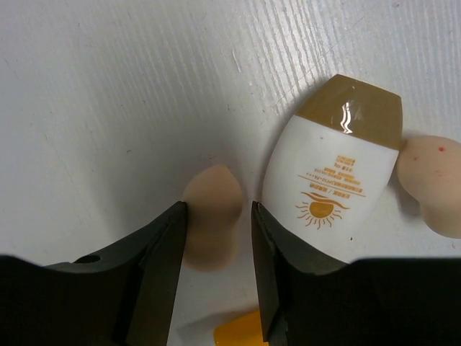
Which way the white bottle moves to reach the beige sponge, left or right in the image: left.
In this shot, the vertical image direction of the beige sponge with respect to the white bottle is down.
